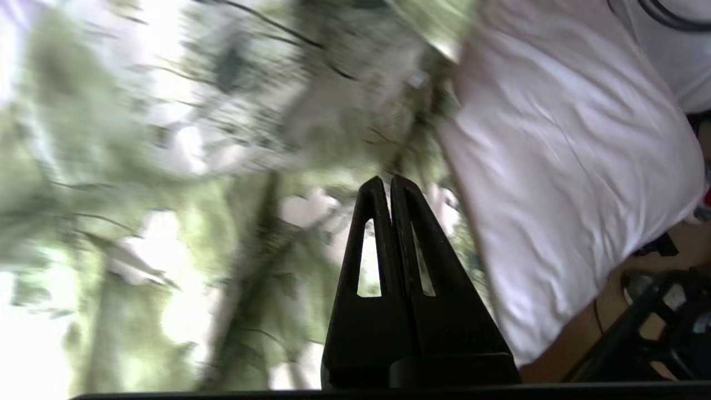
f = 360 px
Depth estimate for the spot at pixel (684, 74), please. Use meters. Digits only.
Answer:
0.816
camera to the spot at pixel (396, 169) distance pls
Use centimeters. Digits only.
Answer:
30.6
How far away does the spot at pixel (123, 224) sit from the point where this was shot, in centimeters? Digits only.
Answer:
24.1
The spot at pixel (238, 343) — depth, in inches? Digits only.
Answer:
10.3
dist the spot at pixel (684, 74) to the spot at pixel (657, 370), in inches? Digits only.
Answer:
32.3
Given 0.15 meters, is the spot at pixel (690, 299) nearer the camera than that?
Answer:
no
